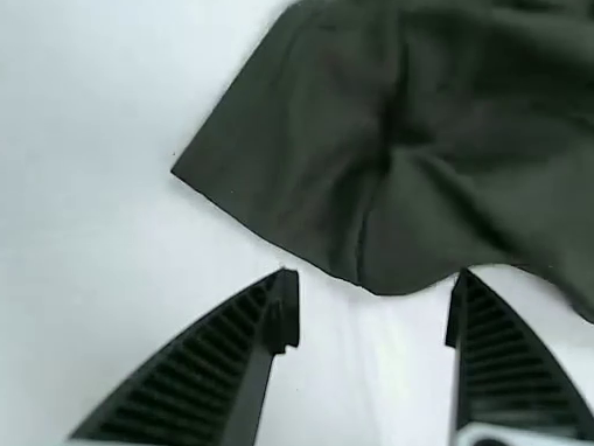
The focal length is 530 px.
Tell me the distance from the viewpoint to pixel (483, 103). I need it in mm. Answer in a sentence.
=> The z-distance from the camera to pixel (483, 103) is 222 mm.
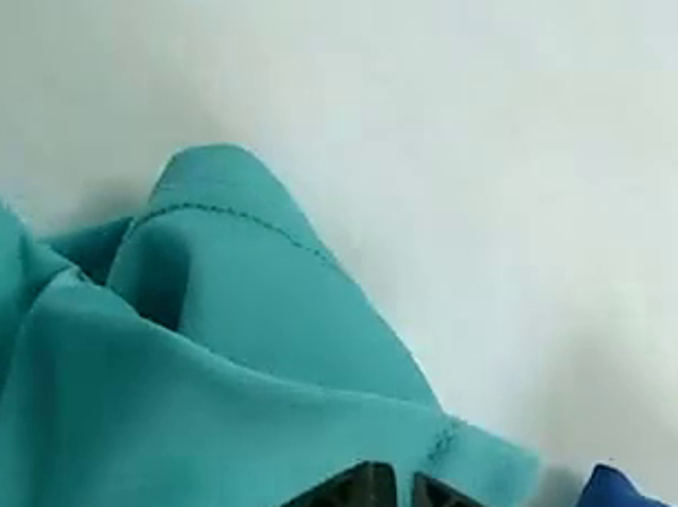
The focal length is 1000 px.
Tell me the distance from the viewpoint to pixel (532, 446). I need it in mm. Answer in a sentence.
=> The z-distance from the camera to pixel (532, 446) is 210 mm.
